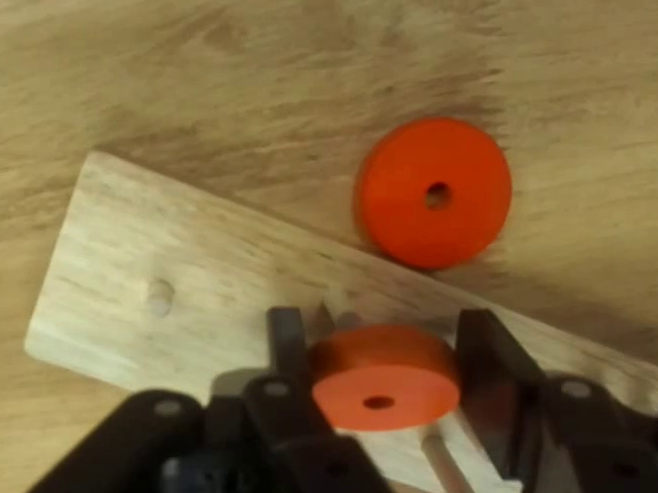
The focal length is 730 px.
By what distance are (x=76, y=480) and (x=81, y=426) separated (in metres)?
0.100

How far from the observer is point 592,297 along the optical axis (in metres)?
0.203

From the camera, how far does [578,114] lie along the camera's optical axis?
0.190 metres

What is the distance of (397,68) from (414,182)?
28 millimetres

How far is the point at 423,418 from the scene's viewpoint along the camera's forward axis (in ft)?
0.560

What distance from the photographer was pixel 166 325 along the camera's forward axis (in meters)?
0.183

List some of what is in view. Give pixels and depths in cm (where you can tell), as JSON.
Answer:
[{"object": "orange ring", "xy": [386, 396]}, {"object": "wooden stand", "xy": [125, 257], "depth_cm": 17.8}]

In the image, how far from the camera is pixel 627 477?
0.324 ft

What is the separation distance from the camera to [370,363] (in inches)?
6.28

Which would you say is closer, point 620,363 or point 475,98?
point 475,98

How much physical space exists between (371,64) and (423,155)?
0.026m

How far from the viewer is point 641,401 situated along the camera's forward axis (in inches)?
8.30

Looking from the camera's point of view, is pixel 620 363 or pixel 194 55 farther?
pixel 620 363

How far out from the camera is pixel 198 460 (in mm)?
112

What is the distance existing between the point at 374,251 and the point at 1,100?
0.326ft

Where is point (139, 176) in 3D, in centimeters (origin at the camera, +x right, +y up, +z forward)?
(-4.6, 1.7, 17.4)

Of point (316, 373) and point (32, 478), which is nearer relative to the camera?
point (316, 373)

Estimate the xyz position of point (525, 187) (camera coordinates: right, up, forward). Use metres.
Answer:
(0.050, 0.015, 0.193)
